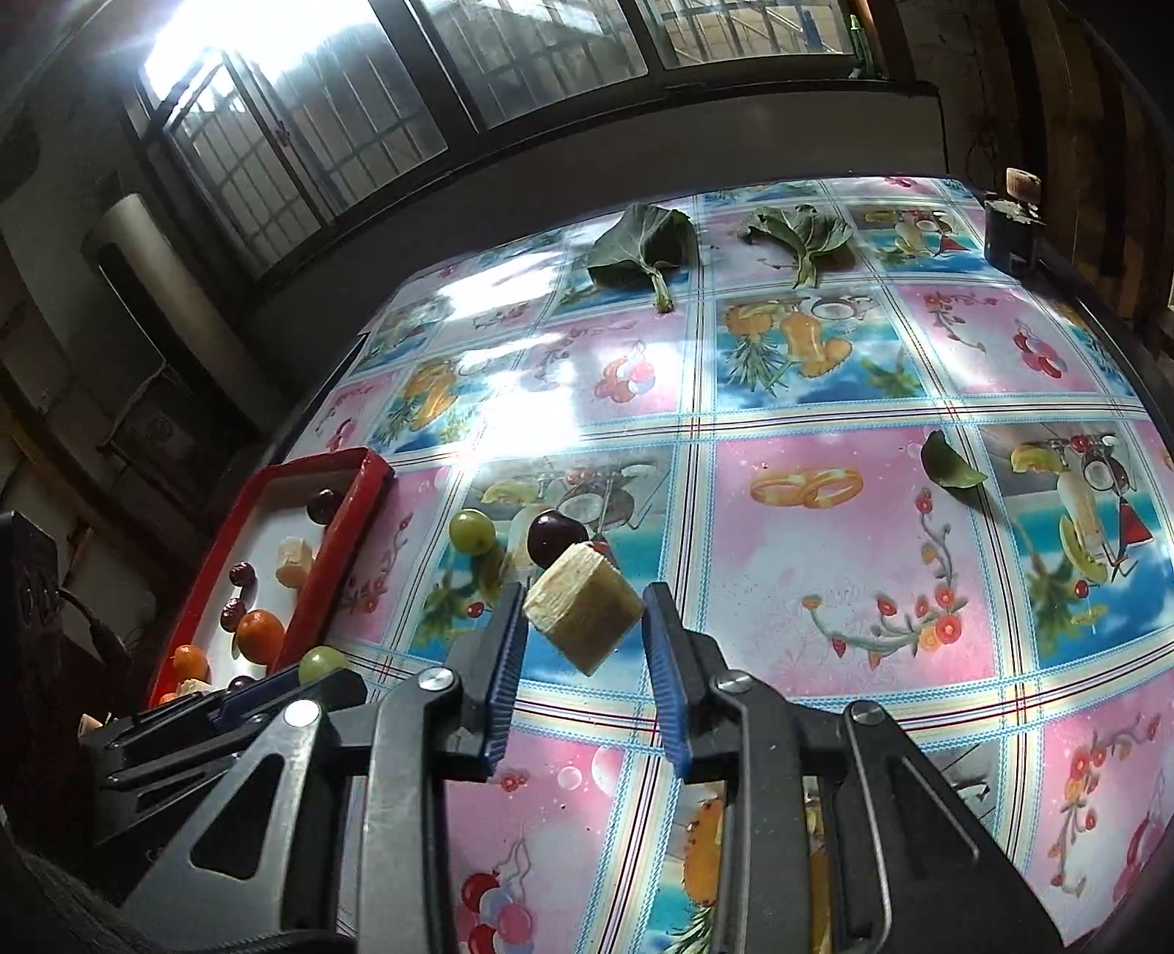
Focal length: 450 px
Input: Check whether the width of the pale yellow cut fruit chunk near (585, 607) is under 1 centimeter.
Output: No.
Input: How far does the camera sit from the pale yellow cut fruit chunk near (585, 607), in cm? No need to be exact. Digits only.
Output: 11
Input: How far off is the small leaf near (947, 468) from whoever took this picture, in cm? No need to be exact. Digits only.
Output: 16
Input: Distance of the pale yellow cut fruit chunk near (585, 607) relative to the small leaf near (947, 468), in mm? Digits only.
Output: 180
